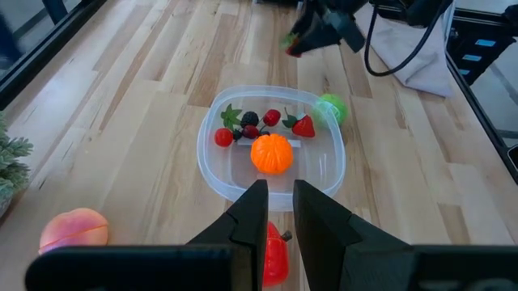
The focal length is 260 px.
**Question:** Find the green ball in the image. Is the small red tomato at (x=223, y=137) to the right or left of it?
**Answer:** left

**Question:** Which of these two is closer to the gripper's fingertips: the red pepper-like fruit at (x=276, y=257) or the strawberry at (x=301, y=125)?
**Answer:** red pepper-like fruit

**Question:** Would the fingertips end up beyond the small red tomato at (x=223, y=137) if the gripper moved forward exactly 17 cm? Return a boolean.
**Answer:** false

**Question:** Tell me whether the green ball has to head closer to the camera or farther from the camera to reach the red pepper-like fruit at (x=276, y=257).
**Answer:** closer

